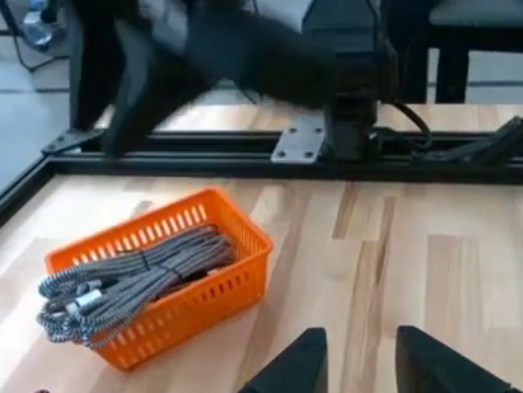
Input: Which way is the orange basket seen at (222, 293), left or right of the gripper jaws?
Output: left
Input: How much farther forward along the gripper's pointing direction is the orange basket than the fingertips? In cm, please.
Output: 24.2 cm
